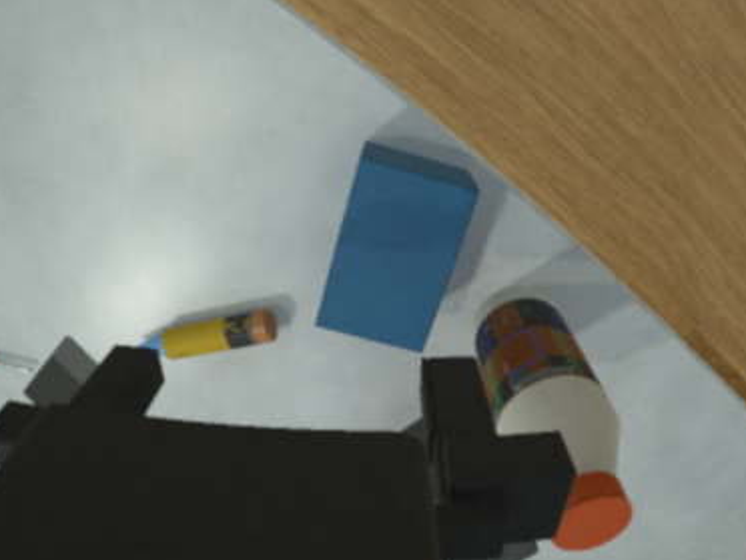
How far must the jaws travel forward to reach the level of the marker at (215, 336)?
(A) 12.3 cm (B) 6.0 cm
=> A
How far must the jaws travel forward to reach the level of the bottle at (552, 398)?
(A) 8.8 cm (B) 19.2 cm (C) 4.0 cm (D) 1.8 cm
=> C
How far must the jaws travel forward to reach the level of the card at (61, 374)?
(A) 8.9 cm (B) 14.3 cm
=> B
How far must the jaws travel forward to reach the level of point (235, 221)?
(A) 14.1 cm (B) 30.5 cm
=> A
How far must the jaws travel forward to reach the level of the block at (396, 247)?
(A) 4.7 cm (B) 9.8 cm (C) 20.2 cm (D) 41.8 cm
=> B
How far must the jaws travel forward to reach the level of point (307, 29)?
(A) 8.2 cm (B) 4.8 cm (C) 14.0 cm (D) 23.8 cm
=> C
